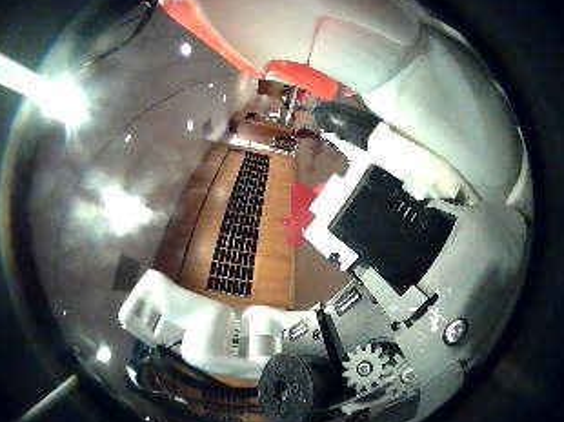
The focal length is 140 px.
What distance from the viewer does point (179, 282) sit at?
78.11 inches

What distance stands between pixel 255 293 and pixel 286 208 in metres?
1.99

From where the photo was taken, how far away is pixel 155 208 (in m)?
1.86

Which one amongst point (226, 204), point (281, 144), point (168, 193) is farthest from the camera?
point (281, 144)

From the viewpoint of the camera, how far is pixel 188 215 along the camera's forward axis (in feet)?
8.28

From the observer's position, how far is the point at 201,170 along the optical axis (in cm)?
307.9

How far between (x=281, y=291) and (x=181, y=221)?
247.8 cm

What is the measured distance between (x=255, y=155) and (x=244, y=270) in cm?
307.5

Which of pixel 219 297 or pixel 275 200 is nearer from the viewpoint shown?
pixel 219 297

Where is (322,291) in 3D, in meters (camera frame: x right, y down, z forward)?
(0.528, 1.044, 1.573)

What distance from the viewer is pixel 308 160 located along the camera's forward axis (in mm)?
2979

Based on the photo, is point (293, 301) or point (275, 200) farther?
point (275, 200)

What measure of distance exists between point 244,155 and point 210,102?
68.25 inches

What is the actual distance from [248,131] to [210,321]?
15.688 feet

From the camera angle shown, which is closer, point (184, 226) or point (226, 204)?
point (184, 226)

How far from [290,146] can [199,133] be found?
260.1cm

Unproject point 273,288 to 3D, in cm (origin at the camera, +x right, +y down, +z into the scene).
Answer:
(-15.7, 150.1, 244.6)

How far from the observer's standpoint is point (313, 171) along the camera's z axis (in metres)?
2.57

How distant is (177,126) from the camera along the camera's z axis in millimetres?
1701

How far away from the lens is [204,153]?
2.94m

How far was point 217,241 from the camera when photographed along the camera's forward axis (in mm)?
2570

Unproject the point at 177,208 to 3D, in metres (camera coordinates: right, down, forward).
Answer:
(-2.254, -0.057, 2.509)

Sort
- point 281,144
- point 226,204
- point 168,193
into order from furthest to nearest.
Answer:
point 281,144 > point 226,204 > point 168,193
